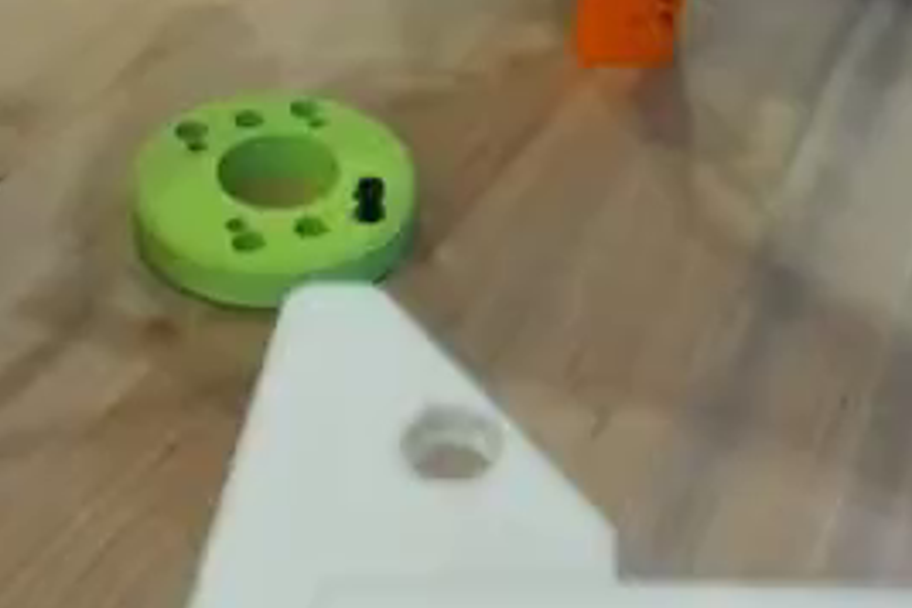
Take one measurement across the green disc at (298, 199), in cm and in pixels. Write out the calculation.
Real size ≈ 8.4 cm
Edge pixels: (134, 199), (415, 199)
Size in the image = 415 - 134 = 281 px
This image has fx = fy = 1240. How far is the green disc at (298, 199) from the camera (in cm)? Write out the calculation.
Distance = focal length · real size / size in the image = 1240 · 8.4 / 281 = 37.1 cm
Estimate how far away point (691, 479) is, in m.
0.349
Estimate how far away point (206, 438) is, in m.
0.334
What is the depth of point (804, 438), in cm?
36.8
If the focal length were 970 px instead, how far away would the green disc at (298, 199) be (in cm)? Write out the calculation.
Distance = focal length · real size / size in the image = 970 · 8.4 / 281 = 29.0 cm
